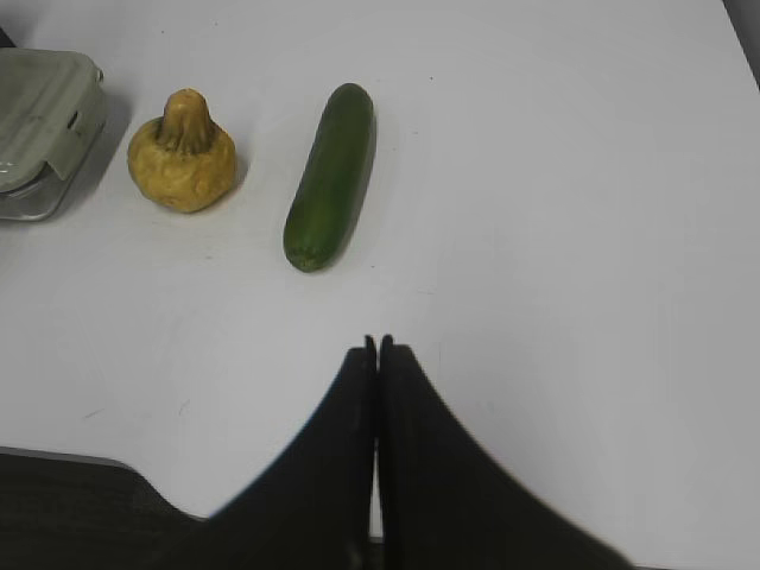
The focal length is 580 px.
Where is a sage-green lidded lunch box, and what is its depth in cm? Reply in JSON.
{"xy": [36, 113], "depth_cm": 40.2}
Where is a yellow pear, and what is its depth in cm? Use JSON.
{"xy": [181, 156], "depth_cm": 38.9}
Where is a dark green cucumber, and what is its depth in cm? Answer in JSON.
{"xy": [330, 175], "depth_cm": 39.8}
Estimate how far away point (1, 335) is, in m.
0.374
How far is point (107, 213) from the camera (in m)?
0.430
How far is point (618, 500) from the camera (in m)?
0.312
